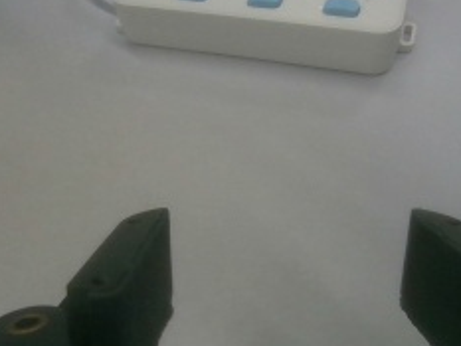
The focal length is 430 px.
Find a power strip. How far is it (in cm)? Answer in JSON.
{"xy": [313, 18], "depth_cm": 22.5}
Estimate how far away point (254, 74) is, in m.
0.25
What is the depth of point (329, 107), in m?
0.23
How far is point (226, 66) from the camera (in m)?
0.25
